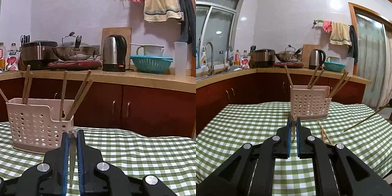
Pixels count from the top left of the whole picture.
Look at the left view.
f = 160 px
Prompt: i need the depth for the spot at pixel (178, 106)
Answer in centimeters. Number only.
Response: 61.6

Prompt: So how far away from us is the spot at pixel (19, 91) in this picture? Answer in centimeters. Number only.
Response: 100.6

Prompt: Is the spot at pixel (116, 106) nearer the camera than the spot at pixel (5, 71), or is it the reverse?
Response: spot at pixel (116, 106)

